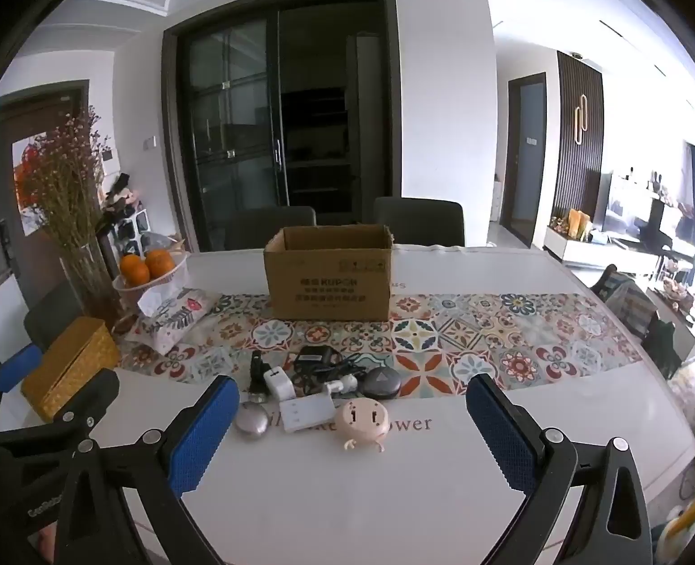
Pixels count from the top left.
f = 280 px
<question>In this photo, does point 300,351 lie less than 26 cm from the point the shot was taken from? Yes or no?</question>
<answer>no</answer>
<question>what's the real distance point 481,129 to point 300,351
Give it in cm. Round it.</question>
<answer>The distance is about 163 cm.</answer>
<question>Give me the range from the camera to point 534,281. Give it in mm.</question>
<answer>Point 534,281 sits about 658 mm away.</answer>
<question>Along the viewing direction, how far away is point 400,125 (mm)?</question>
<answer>Around 1394 mm.</answer>
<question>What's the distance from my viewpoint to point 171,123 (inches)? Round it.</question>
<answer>Estimated at 55 in.</answer>
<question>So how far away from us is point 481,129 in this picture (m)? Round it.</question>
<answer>Roughly 1.35 m from the viewpoint.</answer>
